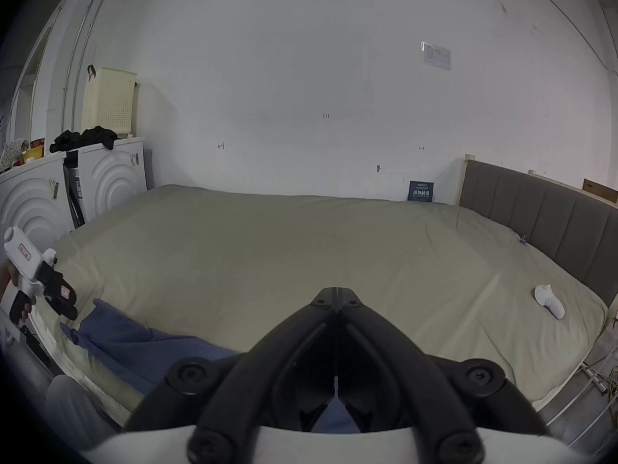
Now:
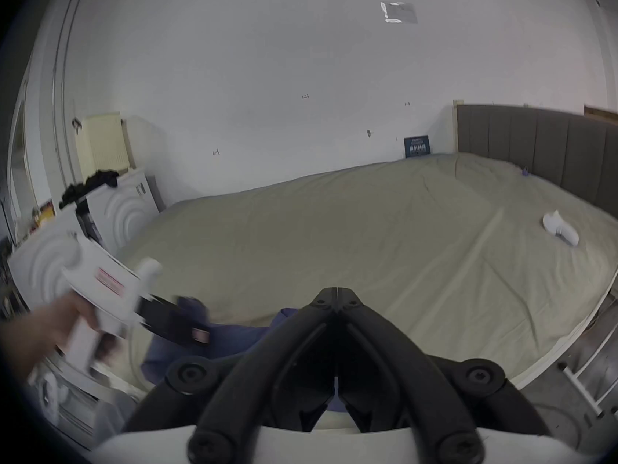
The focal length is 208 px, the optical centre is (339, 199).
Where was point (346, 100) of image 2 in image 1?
[365, 130]
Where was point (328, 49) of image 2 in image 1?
[361, 75]
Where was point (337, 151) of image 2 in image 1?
[342, 178]
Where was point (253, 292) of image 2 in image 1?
[242, 316]
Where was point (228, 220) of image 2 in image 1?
[220, 222]
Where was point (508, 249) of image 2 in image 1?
[501, 314]
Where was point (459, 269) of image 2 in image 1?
[456, 328]
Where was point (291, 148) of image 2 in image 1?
[298, 163]
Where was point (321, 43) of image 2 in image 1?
[355, 67]
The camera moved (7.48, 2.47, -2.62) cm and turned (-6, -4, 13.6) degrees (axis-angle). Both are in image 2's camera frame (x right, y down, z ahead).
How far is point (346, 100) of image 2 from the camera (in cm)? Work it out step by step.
In image 1: (365, 130)
Lens distortion: too large to triangulate
Depth ~ 113.3 cm
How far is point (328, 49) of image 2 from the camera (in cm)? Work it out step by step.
In image 1: (361, 75)
Lens distortion: too large to triangulate
Depth ~ 101.0 cm
